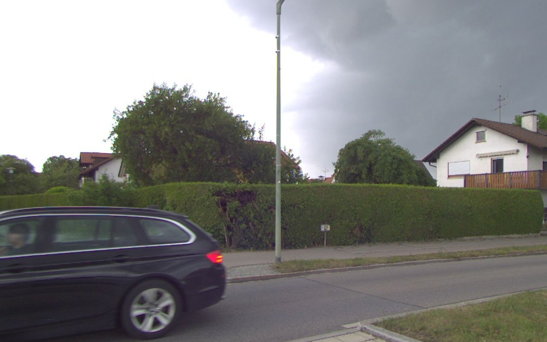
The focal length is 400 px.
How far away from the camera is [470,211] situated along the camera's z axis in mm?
16945

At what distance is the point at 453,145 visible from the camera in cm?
3553

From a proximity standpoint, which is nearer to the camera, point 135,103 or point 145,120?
point 145,120

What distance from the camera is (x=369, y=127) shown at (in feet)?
76.0

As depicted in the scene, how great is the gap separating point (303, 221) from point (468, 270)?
17.0 ft

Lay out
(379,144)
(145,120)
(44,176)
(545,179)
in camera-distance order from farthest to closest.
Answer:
(44,176) > (545,179) > (379,144) > (145,120)

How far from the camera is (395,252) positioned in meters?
11.2

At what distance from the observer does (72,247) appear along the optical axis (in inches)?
167

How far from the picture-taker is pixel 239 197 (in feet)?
40.1

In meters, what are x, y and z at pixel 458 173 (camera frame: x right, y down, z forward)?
(16.22, 0.26, 34.88)

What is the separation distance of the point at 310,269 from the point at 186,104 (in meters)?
9.74

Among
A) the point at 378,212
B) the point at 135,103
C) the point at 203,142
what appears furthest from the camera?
the point at 135,103

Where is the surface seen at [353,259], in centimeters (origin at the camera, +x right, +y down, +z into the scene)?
(201, 213, 981)

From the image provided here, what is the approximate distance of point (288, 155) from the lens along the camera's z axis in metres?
18.0

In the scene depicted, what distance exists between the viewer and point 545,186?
31.4 meters

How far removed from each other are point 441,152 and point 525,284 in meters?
31.6

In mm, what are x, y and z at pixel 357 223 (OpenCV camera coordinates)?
(2956, 1788, 13938)

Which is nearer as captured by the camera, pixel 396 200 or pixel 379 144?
pixel 396 200

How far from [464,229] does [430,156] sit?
2177 centimetres

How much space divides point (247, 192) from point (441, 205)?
8203 millimetres

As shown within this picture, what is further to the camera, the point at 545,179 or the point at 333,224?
the point at 545,179

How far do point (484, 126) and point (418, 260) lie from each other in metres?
26.7

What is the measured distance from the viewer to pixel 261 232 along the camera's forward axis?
39.4 ft
